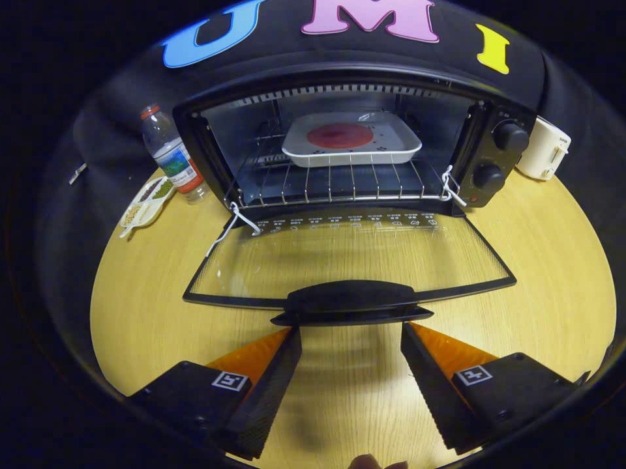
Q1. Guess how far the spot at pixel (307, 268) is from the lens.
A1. The depth of the spot at pixel (307, 268) is 8.3 inches.

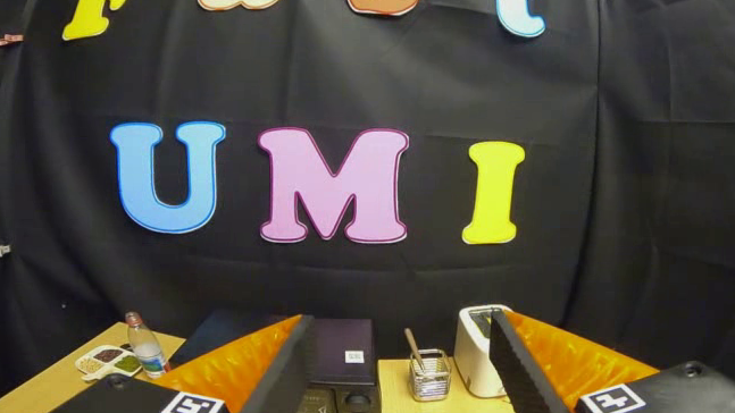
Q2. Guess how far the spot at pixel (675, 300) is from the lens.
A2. The depth of the spot at pixel (675, 300) is 21.9 inches.

